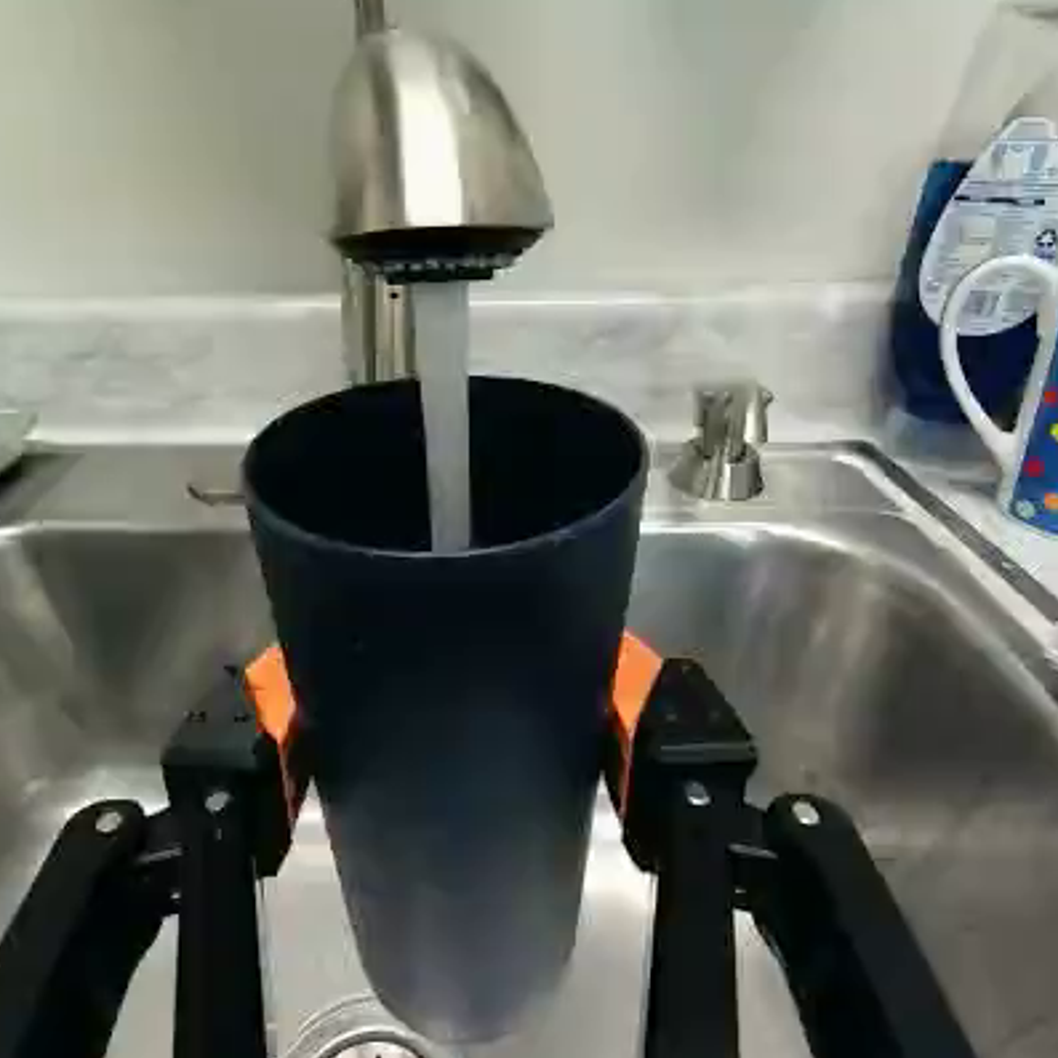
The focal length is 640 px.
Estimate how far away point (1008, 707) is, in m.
0.25
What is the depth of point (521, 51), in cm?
36.6
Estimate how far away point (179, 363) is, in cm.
44.9
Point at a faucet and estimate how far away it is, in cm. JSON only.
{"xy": [720, 465], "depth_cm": 36.6}
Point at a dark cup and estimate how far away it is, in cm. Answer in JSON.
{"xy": [454, 672], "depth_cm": 9.4}
